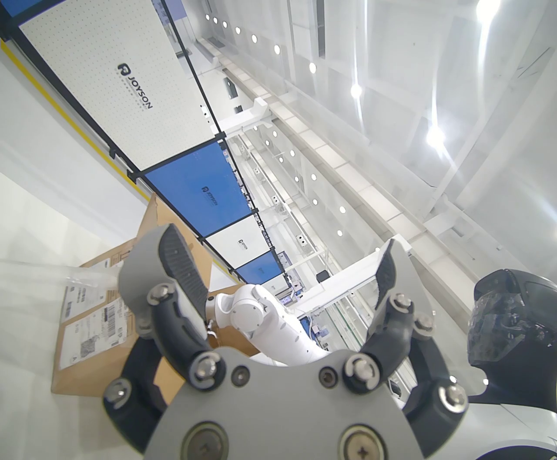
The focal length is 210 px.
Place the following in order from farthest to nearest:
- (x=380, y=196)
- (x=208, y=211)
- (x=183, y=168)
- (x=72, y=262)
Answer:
(x=380, y=196) → (x=208, y=211) → (x=183, y=168) → (x=72, y=262)

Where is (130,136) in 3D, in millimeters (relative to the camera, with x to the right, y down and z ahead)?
(-1566, -945, 2040)

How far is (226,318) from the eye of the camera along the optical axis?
47.1cm

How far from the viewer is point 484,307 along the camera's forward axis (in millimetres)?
423

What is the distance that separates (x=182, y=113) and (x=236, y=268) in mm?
3380

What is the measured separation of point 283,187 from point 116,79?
20.514ft

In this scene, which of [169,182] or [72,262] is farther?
[169,182]

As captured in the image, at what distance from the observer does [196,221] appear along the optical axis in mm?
3268

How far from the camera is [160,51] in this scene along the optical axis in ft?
5.468

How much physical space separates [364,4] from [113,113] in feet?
14.593

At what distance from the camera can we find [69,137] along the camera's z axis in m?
1.558

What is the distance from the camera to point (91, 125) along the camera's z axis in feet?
5.992

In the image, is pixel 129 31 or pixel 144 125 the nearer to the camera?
pixel 129 31

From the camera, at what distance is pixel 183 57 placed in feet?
6.519

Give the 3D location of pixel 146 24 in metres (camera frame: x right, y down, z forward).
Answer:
(-1.094, -1.622, 1.498)

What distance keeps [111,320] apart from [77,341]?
64mm

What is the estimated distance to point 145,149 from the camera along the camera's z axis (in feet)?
7.159
